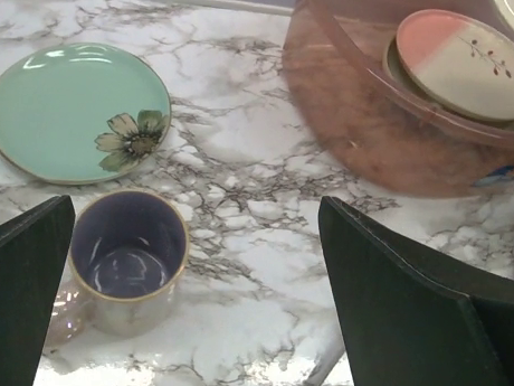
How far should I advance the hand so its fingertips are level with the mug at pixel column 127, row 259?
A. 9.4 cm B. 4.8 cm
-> A
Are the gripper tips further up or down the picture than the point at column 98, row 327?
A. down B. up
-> B
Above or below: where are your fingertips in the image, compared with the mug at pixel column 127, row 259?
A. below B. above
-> B
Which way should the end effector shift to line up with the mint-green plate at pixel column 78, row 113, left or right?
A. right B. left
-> B
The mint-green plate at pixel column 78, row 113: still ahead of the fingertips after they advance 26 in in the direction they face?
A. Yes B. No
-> B
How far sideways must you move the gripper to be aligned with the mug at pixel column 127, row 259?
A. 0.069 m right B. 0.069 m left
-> B
